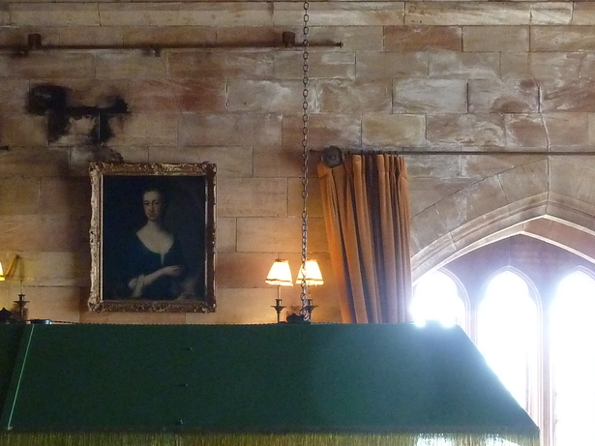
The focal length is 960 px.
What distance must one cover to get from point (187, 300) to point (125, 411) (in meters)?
3.56

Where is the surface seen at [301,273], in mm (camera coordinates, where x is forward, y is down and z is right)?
(6009, 320, 24)

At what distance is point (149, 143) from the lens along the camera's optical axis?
6.37 metres

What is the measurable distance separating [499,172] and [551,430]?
269cm

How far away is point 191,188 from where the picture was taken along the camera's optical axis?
6260 mm

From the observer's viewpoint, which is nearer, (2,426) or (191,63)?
(2,426)

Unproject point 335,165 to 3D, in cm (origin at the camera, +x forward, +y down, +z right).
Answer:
(622, -36, 24)

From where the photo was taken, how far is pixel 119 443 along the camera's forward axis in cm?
256

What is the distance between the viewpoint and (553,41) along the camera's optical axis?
6403mm

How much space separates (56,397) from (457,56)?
441 cm

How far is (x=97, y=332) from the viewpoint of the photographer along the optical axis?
2883 mm

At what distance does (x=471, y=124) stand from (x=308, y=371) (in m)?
3.95

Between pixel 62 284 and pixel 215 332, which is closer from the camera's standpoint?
pixel 215 332

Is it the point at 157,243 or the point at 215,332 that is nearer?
the point at 215,332

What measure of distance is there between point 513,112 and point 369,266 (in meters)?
1.41

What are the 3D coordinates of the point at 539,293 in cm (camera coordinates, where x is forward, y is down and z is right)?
(801, 60, 202)

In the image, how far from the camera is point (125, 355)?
279cm

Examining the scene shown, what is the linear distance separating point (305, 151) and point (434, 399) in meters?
3.80

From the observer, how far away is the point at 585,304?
26.3 ft

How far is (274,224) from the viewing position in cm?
628

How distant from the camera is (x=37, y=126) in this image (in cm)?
642
